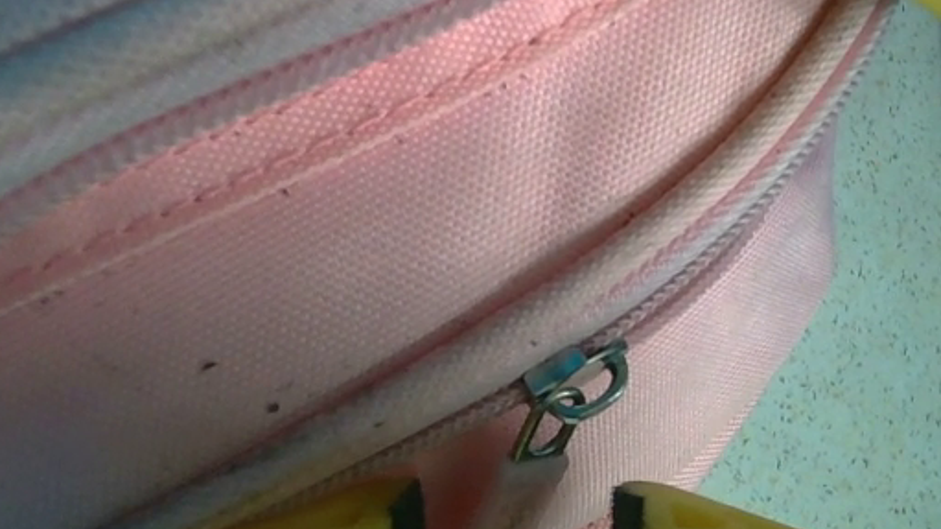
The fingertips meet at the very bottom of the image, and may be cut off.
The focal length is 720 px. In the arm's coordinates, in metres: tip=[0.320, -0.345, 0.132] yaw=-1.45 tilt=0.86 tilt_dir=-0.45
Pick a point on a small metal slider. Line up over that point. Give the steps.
Small metal slider: at (573, 380)
Going straight down, the gripper lands at: (516, 516)
Error right in the image ≈ -0.004 m
Error up in the image ≈ 0.018 m
Image right, in the arm's axes = (cos(yaw), sin(yaw)) = (cos(-1.45), sin(-1.45)) = (0.121, -0.993)
Image up, in the arm's axes = (-sin(yaw), cos(yaw)) = (0.993, 0.121)
Move = error right × image right + error up × image up = -0.004 × (0.121, -0.993) + 0.018 × (0.993, 0.121) = (0.017, 0.006) m
Target = tip + move = (0.320, -0.345) + (0.017, 0.006) = (0.337, -0.339) m
Distance to move = √(0.017² + 0.006²) = 0.018 m
Lined up to begin with (within 0.02 m)? 0.018 < 0.02, so yes
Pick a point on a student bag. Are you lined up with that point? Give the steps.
Student bag: at (378, 236)
Going straight down, the gripper lands at: (516, 516)
Error right in the image ≈ -0.029 m
Error up in the image ≈ 0.030 m
Image right, in the arm's axes = (cos(yaw), sin(yaw)) = (cos(-1.45), sin(-1.45)) = (0.121, -0.993)
Image up, in the arm's axes = (-sin(yaw), cos(yaw)) = (0.993, 0.121)
Move = error right × image right + error up × image up = -0.029 × (0.121, -0.993) + 0.030 × (0.993, 0.121) = (0.026, 0.032) m
Target = tip + move = (0.320, -0.345) + (0.026, 0.032) = (0.346, -0.313) m
Distance to move = √(0.026² + 0.032²) = 0.041 m
Lined up (within 0.02 m)? 0.041 ≥ 0.02, so no
